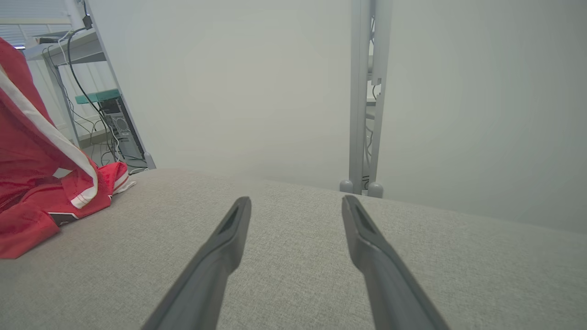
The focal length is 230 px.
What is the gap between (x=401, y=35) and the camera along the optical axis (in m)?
0.45

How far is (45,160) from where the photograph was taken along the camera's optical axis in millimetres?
342

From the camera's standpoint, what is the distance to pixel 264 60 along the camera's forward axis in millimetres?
602

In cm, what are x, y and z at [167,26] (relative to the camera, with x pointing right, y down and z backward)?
(-39.5, -49.1, -69.7)

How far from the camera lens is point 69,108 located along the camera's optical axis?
50.92 inches

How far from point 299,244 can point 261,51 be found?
55.0 cm

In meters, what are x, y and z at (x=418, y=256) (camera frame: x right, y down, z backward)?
(0.124, 0.074, -0.222)

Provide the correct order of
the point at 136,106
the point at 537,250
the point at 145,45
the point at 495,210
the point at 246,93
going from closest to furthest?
the point at 537,250 → the point at 495,210 → the point at 246,93 → the point at 145,45 → the point at 136,106

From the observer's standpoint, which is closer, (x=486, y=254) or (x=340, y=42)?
(x=486, y=254)

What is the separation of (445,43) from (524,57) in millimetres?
131

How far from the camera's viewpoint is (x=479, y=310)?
0.17 meters

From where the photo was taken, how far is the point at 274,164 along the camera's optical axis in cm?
75.0

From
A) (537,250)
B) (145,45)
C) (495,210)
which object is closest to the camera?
(537,250)

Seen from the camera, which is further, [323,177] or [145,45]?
[145,45]

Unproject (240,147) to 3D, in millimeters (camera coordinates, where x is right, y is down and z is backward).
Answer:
(-183, -121, -788)

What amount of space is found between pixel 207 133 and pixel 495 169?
0.85m

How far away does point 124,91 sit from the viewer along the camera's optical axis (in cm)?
96.7

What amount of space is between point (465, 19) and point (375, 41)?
0.16 m

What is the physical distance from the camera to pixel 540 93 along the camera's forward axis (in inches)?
14.99

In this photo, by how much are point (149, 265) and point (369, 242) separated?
25.5 cm

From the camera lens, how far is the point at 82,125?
1.40m

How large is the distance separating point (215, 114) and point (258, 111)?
0.18 meters

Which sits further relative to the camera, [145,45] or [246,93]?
[145,45]
